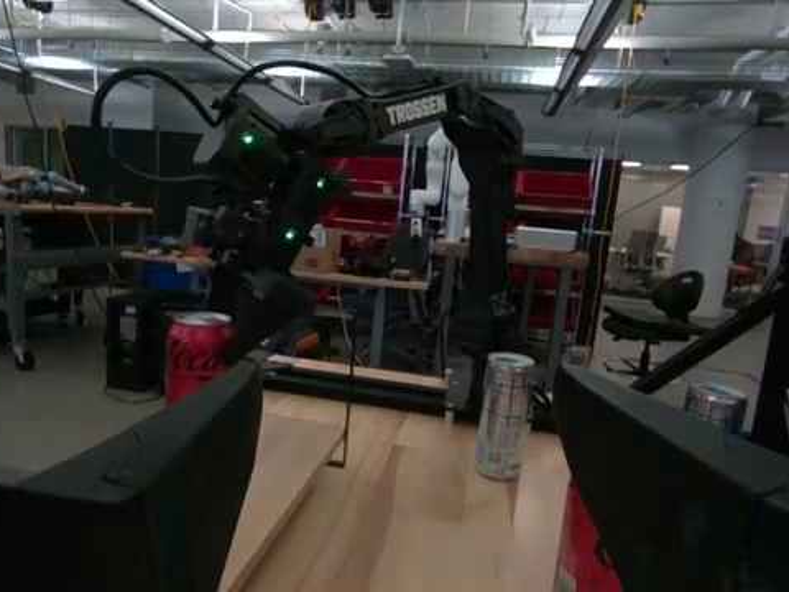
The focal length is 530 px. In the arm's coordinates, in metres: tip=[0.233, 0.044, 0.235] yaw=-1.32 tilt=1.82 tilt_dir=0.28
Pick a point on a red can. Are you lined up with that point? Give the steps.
Red can: at (199, 331)
Where the gripper would land if lowered straight down: below the picture
Gap right in the picture ≈ -0.176 m
Gap up in the picture ≈ 0.408 m
Picture right, in the arm's axes = (cos(yaw), sin(yaw)) = (cos(-1.32), sin(-1.32)) = (0.248, -0.969)
Picture up, in the arm's axes = (-sin(yaw), cos(yaw)) = (0.969, 0.248)
Move = gap right × picture right + gap up × picture up = -0.176 × (0.248, -0.969) + 0.408 × (0.969, 0.248) = (0.352, 0.272) m
Target = tip + move = (0.233, 0.044) + (0.352, 0.272) = (0.585, 0.316) m
Distance to move = √(0.352² + 0.272²) = 0.445 m
Lined up (within 0.02 m)? 0.445 ≥ 0.02, so no
